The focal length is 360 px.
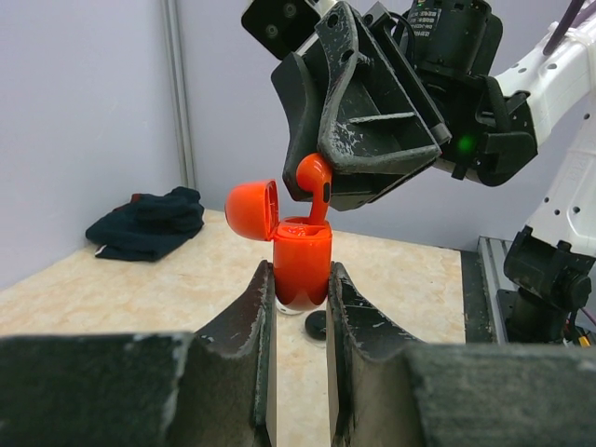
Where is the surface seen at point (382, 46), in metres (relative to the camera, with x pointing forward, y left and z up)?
(0.208, -0.046, 0.102)

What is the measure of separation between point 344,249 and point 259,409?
674 millimetres

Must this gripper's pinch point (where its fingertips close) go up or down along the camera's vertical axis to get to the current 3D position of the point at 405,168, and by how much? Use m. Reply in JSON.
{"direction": "up", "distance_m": 0.046}

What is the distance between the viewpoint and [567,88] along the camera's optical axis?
0.311 metres

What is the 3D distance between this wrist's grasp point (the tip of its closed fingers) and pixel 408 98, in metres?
0.105

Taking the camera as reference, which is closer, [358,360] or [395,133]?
[358,360]

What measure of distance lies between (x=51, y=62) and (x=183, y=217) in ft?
1.113

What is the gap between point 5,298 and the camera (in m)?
0.564

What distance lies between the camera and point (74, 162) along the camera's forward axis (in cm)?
67.0

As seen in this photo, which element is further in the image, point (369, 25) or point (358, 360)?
point (369, 25)

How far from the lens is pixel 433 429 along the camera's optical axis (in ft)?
0.116

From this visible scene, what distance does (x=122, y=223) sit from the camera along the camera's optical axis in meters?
0.704

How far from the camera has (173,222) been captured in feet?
2.374

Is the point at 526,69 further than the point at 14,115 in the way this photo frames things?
No

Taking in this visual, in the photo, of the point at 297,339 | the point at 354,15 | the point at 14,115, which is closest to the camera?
the point at 354,15

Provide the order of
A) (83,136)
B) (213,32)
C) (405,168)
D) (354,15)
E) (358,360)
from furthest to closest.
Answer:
1. (213,32)
2. (83,136)
3. (354,15)
4. (405,168)
5. (358,360)

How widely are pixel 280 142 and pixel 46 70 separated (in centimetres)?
45.7

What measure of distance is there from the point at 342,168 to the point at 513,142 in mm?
210

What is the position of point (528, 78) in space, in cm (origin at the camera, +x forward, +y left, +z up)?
(30.7, -19.3, 12.4)

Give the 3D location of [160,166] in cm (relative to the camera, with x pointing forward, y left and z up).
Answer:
(89.1, 34.9, 14.2)

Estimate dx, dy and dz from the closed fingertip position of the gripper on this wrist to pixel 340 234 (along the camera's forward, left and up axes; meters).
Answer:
(0.645, -0.081, -0.003)

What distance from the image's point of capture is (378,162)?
5.93 inches

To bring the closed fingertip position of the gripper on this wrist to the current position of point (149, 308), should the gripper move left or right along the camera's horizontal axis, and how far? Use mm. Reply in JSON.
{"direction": "left", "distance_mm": 233}

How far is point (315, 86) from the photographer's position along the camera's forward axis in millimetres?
208

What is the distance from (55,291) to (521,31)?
0.889 metres

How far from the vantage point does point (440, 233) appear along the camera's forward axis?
0.808 m

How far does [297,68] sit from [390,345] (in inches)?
7.07
